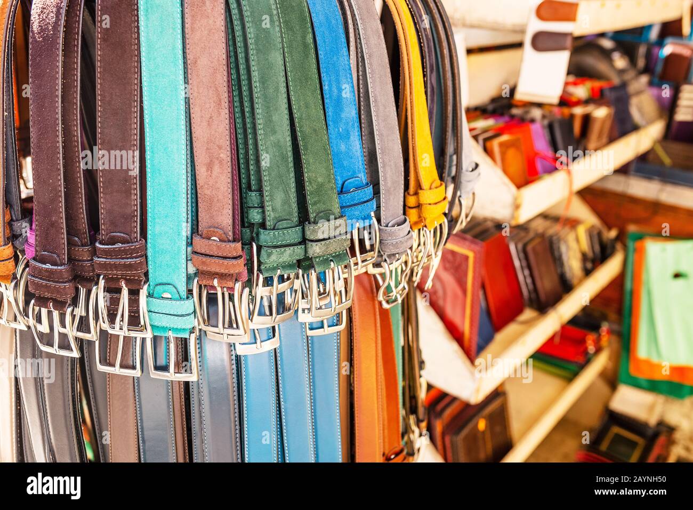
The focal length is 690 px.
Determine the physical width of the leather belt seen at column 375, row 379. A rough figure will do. 4 cm
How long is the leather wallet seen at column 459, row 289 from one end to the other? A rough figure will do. 16 cm
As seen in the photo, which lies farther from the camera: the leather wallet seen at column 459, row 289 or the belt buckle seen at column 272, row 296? the leather wallet
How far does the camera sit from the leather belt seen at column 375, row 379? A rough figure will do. 64 cm
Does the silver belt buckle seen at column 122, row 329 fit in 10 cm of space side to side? yes
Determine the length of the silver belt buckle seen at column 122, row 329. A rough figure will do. 7 cm
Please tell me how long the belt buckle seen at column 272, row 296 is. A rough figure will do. 7 cm
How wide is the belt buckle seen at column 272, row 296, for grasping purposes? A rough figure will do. 4 cm
